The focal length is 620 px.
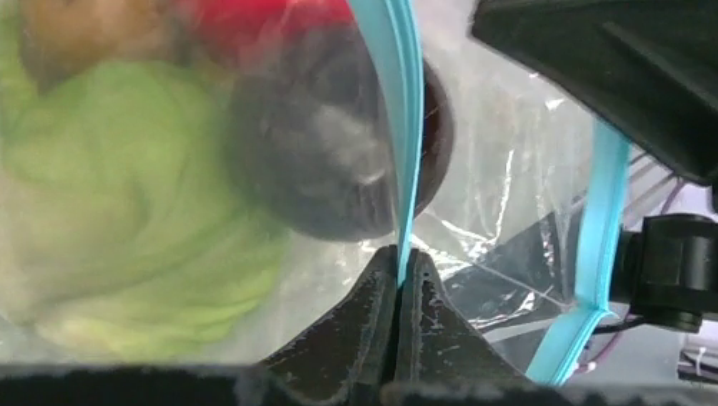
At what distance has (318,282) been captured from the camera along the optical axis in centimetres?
35.7

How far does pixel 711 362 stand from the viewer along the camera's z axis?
0.739 meters

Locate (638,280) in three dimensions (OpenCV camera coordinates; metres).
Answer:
(0.220, 0.061, 0.463)

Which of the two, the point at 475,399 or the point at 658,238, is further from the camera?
the point at 658,238

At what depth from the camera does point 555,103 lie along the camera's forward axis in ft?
1.683

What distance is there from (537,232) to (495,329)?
93mm

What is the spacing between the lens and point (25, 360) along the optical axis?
269 mm

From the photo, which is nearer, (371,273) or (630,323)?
(371,273)

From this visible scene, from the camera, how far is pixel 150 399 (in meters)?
0.035

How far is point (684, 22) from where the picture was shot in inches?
5.63

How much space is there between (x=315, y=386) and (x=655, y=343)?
732 mm

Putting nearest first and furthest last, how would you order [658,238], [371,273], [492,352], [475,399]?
[475,399]
[492,352]
[371,273]
[658,238]

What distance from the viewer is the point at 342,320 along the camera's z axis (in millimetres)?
98

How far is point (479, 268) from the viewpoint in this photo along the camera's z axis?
456mm

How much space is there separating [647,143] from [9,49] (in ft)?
0.745

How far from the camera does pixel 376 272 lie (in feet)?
0.404

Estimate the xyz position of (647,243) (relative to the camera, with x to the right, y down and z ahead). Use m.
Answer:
(0.225, 0.032, 0.459)

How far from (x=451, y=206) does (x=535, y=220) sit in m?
0.109

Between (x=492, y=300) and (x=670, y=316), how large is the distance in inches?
5.25

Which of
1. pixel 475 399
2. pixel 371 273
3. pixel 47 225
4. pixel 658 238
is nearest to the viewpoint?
pixel 475 399

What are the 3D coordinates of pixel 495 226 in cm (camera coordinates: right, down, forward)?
(10.6, 1.8, 46.9)

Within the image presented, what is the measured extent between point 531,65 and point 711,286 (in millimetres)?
340

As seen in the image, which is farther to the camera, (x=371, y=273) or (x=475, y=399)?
(x=371, y=273)
